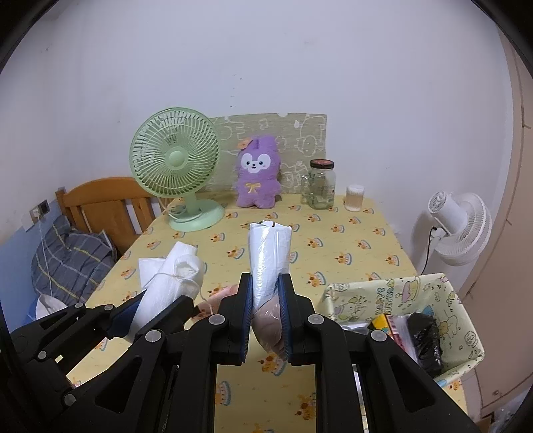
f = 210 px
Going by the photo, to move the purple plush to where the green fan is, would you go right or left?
left
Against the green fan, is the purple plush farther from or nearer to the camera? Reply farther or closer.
farther
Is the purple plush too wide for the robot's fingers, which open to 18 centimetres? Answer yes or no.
no
